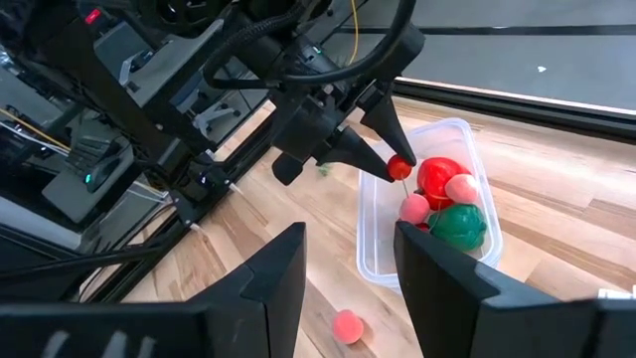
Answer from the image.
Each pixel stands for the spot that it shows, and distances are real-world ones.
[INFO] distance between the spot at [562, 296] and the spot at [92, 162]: 120.6 centimetres.
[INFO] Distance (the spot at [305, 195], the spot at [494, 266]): 33.5 centimetres.
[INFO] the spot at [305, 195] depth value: 53.2 centimetres.
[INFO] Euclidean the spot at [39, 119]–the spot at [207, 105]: 142.3 centimetres.
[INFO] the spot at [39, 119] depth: 275.8 centimetres.
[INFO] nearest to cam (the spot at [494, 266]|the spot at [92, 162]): The spot at [494, 266].
